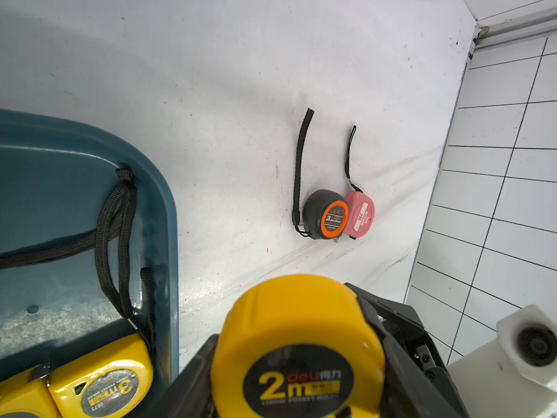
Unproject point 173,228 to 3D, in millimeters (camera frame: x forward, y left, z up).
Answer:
(153, 67, -12)

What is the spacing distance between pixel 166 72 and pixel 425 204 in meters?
0.530

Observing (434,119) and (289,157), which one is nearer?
(289,157)

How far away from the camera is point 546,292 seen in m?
0.395

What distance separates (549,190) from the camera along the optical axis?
0.400m

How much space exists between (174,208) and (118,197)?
6.0 cm

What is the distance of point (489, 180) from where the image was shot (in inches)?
18.40

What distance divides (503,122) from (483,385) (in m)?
0.542

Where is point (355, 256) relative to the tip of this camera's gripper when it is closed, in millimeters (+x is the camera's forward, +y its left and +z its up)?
(292, -126, -24)

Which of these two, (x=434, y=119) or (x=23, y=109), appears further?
(x=434, y=119)

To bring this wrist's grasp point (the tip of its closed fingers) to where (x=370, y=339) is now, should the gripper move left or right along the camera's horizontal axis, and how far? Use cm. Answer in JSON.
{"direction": "right", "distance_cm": 2.3}

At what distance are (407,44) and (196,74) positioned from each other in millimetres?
321

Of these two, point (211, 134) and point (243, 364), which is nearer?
point (243, 364)

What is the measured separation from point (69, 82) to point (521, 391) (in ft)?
1.009

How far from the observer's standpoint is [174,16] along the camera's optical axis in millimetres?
180

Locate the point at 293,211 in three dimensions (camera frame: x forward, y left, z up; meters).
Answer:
(0.284, -0.020, -0.003)

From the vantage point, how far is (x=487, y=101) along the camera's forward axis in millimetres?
476

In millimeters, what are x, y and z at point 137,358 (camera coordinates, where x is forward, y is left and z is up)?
(191, 111, -111)

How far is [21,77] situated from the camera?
14.8cm

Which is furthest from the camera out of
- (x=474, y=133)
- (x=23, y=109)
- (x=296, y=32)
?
(x=474, y=133)

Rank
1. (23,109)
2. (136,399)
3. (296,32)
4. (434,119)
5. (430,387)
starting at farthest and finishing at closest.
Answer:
(434,119), (296,32), (136,399), (23,109), (430,387)

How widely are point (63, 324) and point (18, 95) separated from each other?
151 mm

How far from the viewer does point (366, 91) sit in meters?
0.311

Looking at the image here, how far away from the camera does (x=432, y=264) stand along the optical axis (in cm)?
53.9

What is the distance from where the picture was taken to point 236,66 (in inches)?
8.38

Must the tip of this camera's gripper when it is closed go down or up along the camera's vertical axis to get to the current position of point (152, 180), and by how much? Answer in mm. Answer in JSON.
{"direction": "up", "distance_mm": 66}

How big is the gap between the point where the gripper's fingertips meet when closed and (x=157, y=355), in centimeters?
16.1
